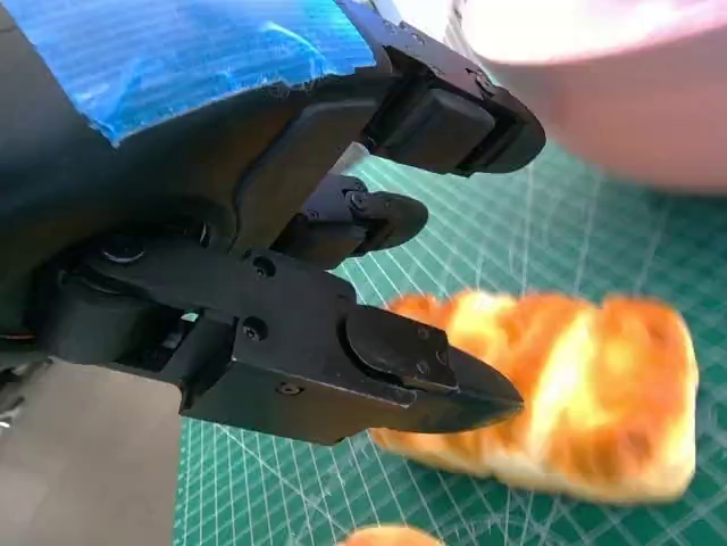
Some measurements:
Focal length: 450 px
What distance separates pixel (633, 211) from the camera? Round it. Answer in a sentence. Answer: The distance between the camera and pixel (633, 211) comes out to 19 centimeters.
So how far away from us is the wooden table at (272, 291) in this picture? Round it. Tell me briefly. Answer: There isn't a wooden table in this view.
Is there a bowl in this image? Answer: yes
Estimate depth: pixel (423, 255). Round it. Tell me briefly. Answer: Pixel (423, 255) is at a depth of 26 centimeters.
